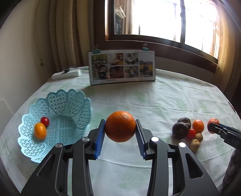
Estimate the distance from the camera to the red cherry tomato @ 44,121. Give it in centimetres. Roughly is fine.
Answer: 18 cm
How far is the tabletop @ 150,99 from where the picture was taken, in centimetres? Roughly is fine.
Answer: 29 cm
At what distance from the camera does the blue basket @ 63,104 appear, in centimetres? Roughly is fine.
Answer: 24 cm
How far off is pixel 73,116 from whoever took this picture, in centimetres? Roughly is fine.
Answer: 23 cm
